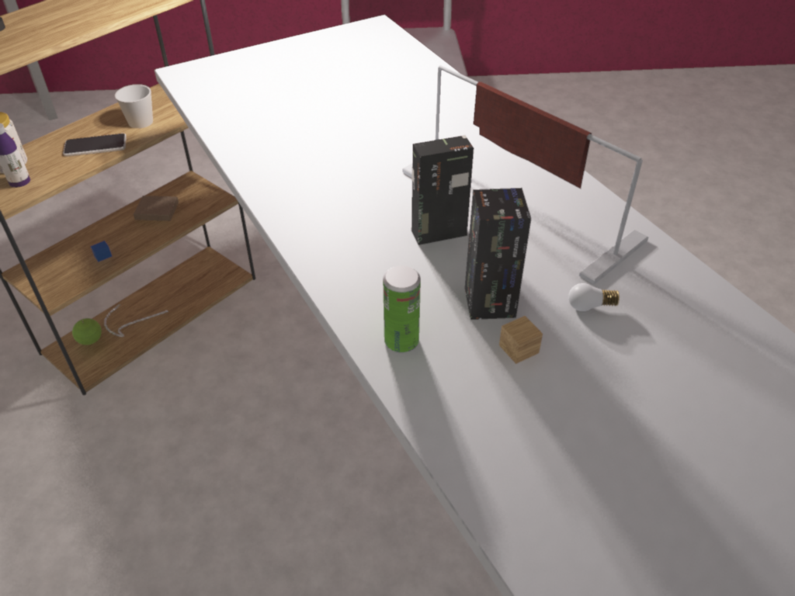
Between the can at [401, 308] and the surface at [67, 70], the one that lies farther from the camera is the surface at [67, 70].
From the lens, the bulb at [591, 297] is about 114.9cm away.
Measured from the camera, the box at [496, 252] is 106.9cm away.
